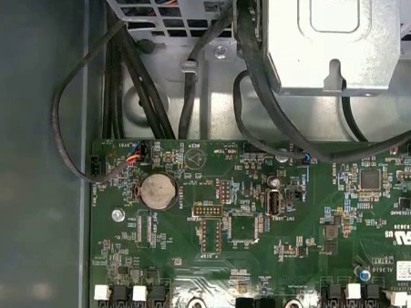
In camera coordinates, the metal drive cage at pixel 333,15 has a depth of 129 millimeters.
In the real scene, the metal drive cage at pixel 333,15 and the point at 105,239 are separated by 165 millimeters, point to point.
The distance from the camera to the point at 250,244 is 205 millimeters.
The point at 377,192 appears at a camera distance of 202 millimeters.
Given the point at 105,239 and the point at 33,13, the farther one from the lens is the point at 105,239.
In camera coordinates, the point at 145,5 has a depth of 186 millimeters.
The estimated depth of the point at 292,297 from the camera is 200 millimeters.
